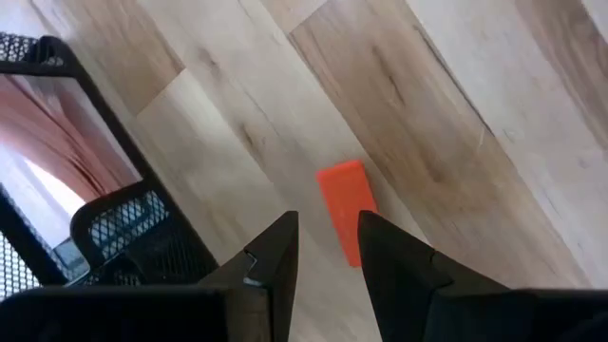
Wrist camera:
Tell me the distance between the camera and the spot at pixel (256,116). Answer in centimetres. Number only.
12.3

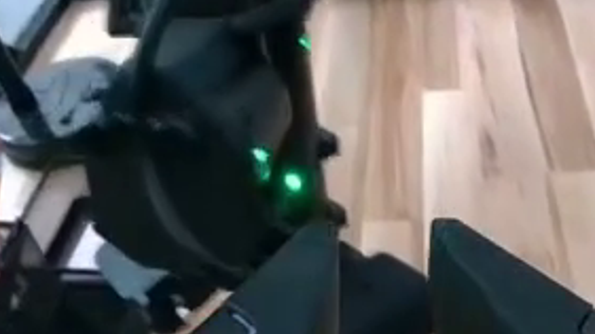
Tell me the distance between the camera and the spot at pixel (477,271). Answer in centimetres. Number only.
8.3

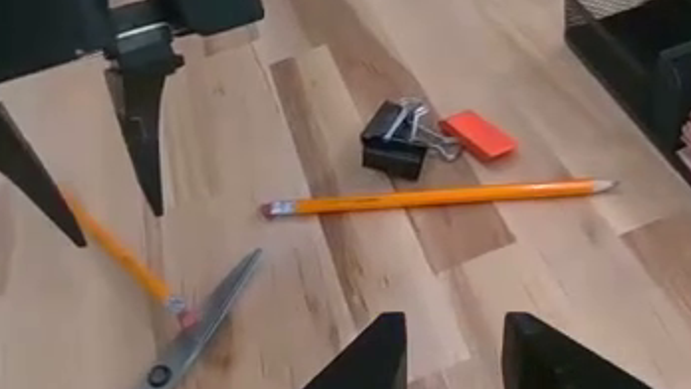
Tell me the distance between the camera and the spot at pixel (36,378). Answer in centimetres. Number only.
33.5

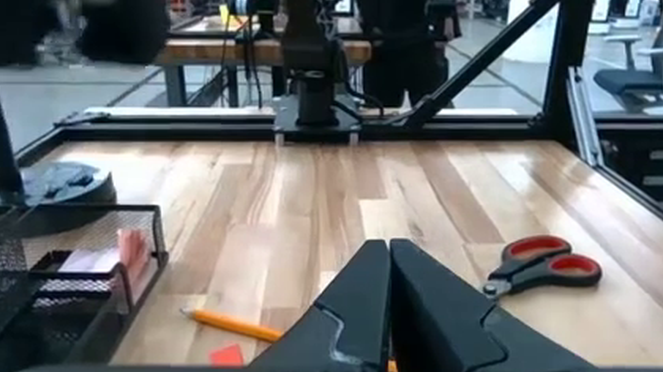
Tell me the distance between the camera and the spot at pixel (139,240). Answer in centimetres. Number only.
42.4

